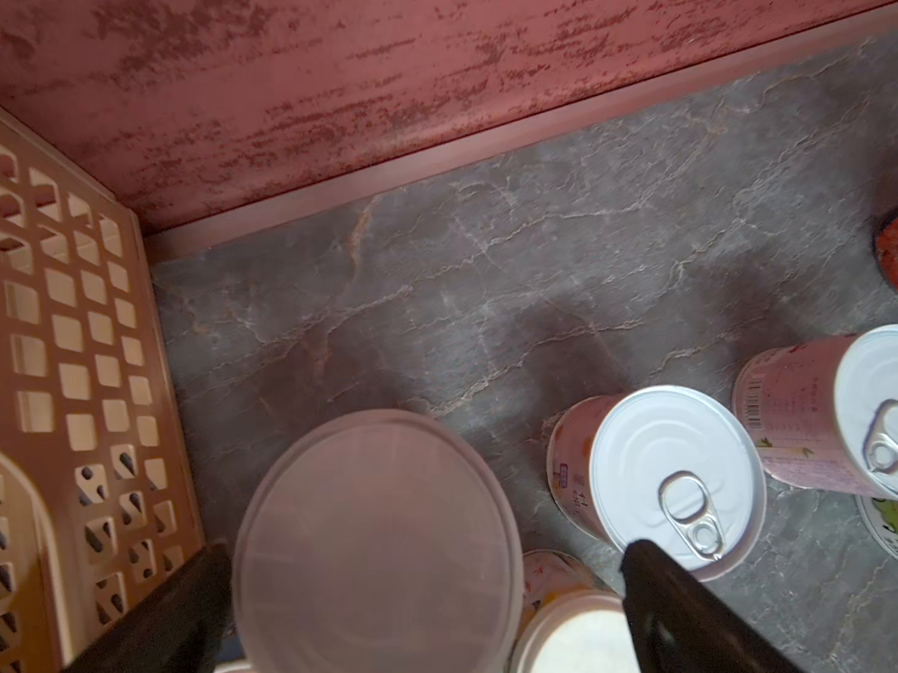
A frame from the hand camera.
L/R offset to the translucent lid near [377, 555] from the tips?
Left: 1.1 cm.
